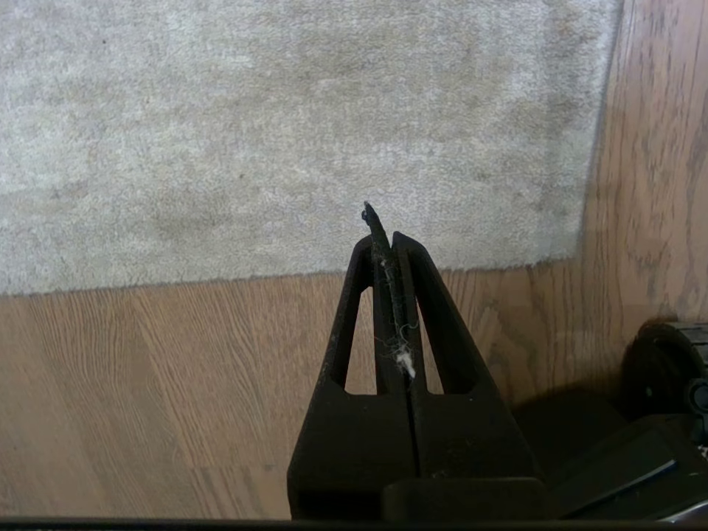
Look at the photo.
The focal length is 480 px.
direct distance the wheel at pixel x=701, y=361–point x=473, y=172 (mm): 272
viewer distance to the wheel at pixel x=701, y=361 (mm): 439
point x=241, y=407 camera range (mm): 593
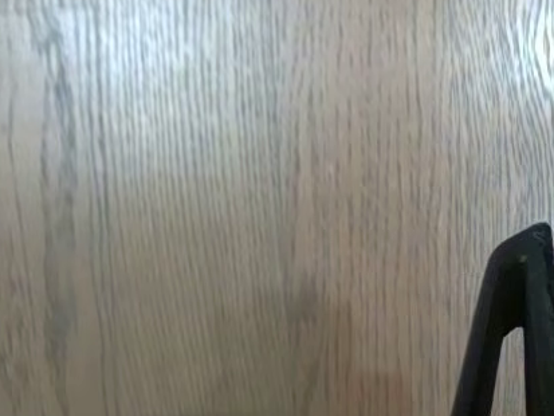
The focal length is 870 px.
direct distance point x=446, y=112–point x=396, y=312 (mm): 145
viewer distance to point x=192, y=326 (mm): 641
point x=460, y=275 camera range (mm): 591
